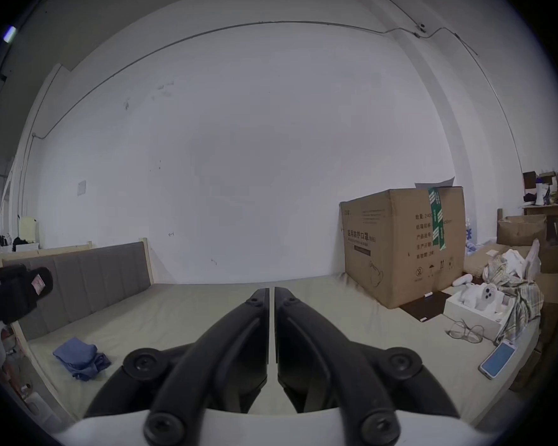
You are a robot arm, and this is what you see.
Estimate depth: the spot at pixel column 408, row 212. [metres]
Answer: 0.601 m
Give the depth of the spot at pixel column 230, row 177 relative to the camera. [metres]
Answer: 1.199 m
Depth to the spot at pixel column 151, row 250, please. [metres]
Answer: 1.195 m
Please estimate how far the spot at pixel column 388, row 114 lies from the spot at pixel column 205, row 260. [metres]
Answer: 1.963 m
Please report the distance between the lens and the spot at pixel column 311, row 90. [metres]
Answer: 1.200 m
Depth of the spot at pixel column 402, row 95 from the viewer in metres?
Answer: 1.220 m
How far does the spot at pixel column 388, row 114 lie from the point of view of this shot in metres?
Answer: 1.218 m
